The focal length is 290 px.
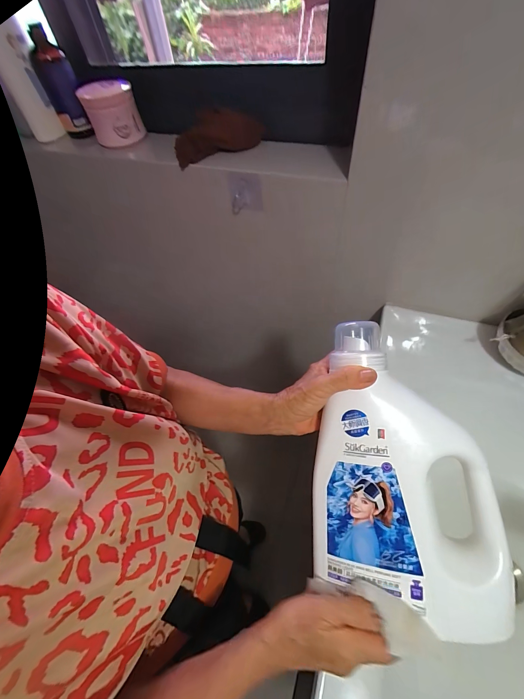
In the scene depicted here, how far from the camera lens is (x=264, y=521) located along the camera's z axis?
1.07 m

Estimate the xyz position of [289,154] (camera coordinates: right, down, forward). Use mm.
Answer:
(49, -350, 525)

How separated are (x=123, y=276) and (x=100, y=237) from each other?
10.1 centimetres

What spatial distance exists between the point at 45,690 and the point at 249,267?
65.4 centimetres

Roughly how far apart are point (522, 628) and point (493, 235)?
0.60 m

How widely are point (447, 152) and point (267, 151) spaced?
298mm

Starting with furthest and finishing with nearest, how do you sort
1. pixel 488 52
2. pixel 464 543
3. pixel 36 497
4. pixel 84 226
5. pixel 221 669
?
pixel 84 226, pixel 488 52, pixel 464 543, pixel 221 669, pixel 36 497

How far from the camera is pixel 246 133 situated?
541 millimetres

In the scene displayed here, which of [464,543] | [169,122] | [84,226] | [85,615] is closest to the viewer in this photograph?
[85,615]

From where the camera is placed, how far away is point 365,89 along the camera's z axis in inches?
14.94

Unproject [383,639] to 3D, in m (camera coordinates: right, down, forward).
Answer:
(0.108, 0.256, 0.258)

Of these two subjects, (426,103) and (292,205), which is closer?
(426,103)

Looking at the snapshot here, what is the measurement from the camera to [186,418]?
37.2 centimetres

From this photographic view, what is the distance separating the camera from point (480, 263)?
0.53m

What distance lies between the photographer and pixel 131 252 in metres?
0.71

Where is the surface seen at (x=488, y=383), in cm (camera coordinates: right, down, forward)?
(40.1, 5.9, 51.6)

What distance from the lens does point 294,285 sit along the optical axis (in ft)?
2.24

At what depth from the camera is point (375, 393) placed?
0.970 ft

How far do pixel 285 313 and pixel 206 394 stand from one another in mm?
436

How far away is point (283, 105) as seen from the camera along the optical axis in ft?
1.75

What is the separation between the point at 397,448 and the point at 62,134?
2.937ft

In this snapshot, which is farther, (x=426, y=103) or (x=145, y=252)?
(x=145, y=252)
